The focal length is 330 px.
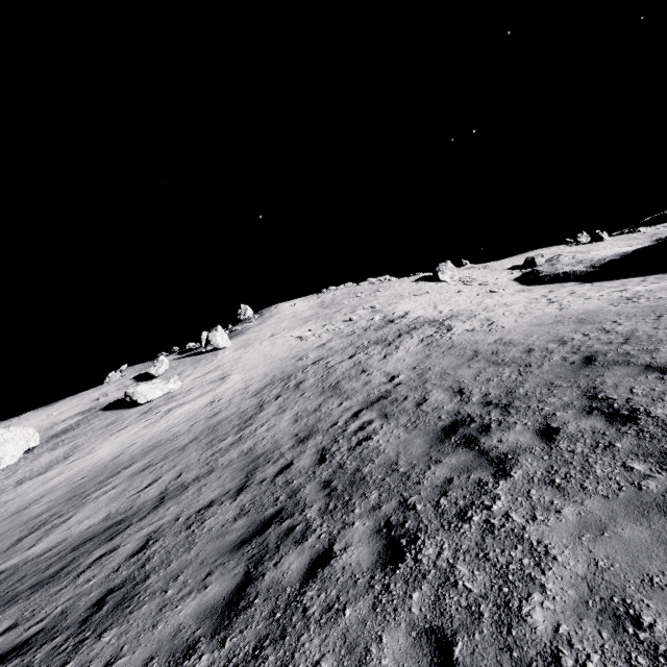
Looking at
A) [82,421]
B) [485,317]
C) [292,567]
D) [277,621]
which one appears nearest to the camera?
[277,621]

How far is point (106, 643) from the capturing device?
438cm

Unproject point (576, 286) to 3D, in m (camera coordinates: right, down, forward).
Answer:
(22.77, -4.44, 31.20)

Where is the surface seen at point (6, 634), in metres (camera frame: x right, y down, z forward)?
(-5.51, 5.07, 5.63)

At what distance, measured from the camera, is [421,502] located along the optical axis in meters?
4.88

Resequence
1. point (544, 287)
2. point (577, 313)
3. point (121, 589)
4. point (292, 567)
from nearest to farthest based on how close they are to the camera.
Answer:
point (292, 567) → point (121, 589) → point (577, 313) → point (544, 287)

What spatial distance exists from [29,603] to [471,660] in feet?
27.1

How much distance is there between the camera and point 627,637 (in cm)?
238

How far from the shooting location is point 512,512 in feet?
13.2

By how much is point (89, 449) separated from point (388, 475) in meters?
19.0

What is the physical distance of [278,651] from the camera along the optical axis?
3303 mm

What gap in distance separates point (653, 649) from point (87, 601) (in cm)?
763

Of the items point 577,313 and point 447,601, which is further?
point 577,313

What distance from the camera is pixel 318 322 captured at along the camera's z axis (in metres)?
38.4

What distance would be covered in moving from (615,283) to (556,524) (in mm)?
31300

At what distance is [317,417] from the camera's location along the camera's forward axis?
1167 cm

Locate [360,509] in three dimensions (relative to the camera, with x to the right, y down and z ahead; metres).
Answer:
(0.42, 2.81, 5.33)

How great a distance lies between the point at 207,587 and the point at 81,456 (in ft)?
56.0

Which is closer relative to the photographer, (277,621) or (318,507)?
(277,621)

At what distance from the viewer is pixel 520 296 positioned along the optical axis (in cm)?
2895

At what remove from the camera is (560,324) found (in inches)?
501

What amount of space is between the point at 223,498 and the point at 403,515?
503 cm

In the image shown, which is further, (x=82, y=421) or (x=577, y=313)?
(x=82, y=421)
